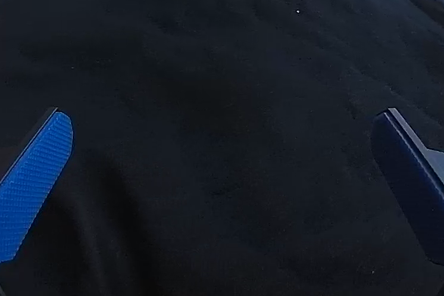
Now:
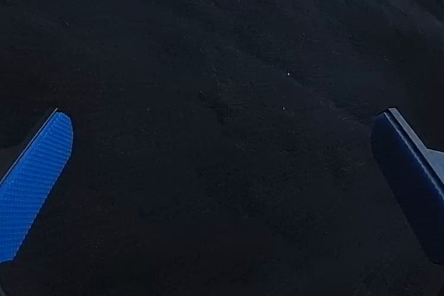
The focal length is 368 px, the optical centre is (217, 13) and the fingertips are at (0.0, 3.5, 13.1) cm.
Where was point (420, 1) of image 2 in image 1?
out of view
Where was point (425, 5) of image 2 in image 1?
out of view
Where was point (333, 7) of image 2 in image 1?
[413, 44]
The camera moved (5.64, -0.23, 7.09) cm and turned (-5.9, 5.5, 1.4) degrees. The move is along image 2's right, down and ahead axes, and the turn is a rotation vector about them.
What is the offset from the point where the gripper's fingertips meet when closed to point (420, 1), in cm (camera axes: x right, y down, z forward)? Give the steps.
Match in image 1: out of view, so can't triangulate
Estimated depth ~ 16.3 cm
Right of the camera ~ 10.1 cm
Down from the camera ~ -0.6 cm
Offset = (right, down, depth) - fingertips = (10.1, -0.6, 16.3) - (0.0, 3.5, 13.1) = (10.1, -4.1, 3.2) cm
Between the fingers? no
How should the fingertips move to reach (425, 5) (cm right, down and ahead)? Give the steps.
Match in image 1: out of view, so can't triangulate
Estimated depth ~ 16.2 cm
Right of the camera ~ 10.3 cm
Down from the camera ~ -0.4 cm
Offset = (right, down, depth) - fingertips = (10.3, -0.4, 16.2) - (0.0, 3.5, 13.1) = (10.3, -3.9, 3.1) cm
Between the fingers? no
